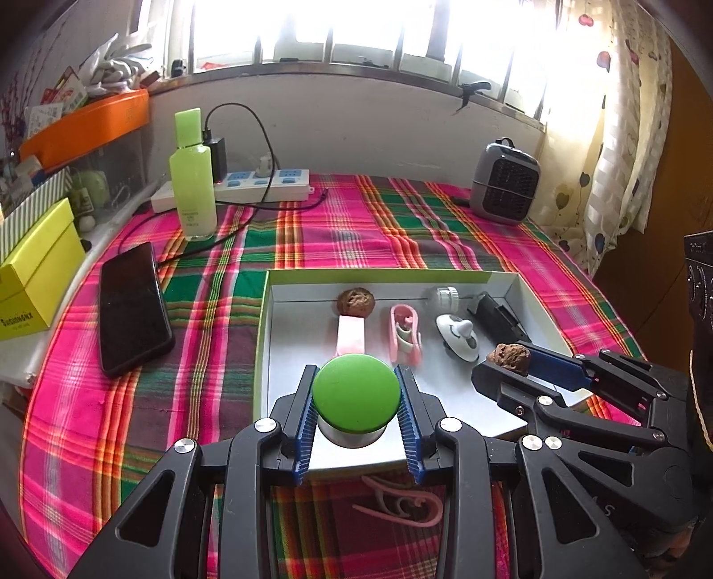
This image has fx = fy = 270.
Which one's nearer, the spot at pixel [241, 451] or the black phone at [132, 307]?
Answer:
The spot at pixel [241, 451].
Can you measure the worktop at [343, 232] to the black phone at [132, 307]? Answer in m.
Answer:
About 0.24 m.
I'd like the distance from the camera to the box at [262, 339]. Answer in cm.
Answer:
About 16 cm.
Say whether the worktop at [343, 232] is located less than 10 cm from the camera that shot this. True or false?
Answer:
False.
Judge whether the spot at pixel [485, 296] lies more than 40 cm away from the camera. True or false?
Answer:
False.
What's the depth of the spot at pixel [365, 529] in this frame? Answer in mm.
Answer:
About 115 mm.
